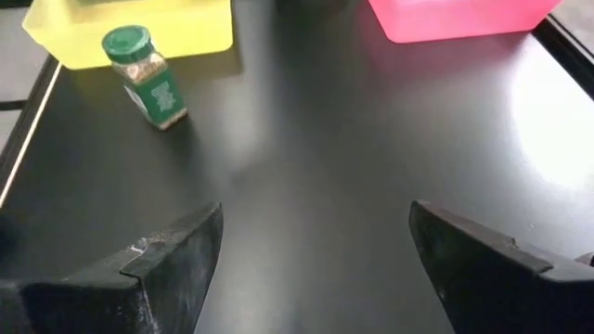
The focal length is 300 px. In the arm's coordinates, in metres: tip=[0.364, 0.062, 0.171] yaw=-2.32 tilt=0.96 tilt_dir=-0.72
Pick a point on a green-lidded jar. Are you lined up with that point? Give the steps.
Green-lidded jar: at (139, 63)
Where the gripper would land if it went straight down: (317, 306)
Offset right in the image ≈ -0.166 m
Offset up in the image ≈ 0.199 m
Image right, in the arm's axes = (cos(yaw), sin(yaw)) = (cos(-2.32), sin(-2.32)) = (-0.681, -0.732)
Image up, in the arm's axes = (-sin(yaw), cos(yaw)) = (0.732, -0.681)
Move = offset right · image right + offset up · image up = -0.166 · (-0.681, -0.732) + 0.199 · (0.732, -0.681) = (0.259, -0.014) m
Target = tip + move = (0.364, 0.062) + (0.259, -0.014) = (0.623, 0.048) m
Length of the move = √(0.259² + (-0.014)²) = 0.259 m
Lined up (within 0.02 m)? 0.259 ≥ 0.02, so no
